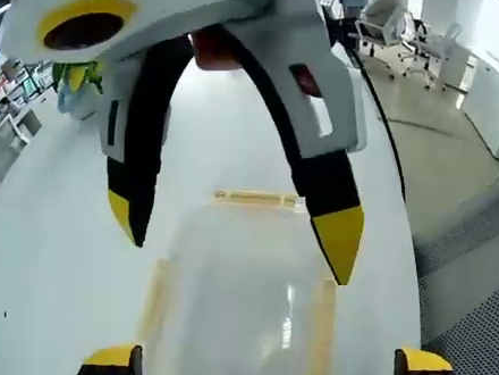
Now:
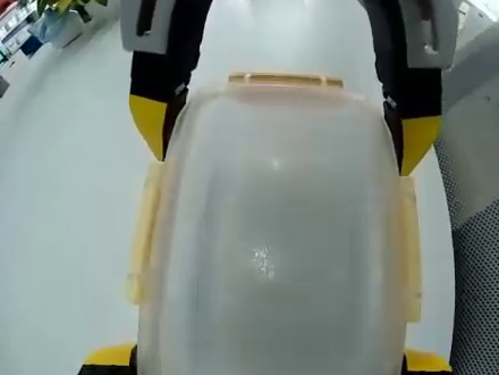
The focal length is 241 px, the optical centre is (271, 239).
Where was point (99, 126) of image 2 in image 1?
[101, 269]
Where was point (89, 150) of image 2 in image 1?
[93, 294]
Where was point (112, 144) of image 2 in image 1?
[113, 300]
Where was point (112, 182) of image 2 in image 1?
[116, 341]
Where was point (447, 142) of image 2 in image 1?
[440, 306]
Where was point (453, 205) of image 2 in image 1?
hidden
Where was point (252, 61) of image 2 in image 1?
[243, 224]
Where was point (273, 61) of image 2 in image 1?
[265, 225]
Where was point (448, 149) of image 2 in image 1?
[439, 314]
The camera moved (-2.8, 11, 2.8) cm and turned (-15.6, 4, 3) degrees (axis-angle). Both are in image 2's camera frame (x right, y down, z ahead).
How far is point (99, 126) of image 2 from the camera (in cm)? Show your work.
Match in image 1: (101, 269)
Lens distortion: too large to triangulate
Estimated depth: about 19.5 cm
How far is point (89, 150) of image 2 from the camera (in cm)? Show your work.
Match in image 1: (93, 294)
Lens distortion: too large to triangulate
Estimated depth: about 18.7 cm
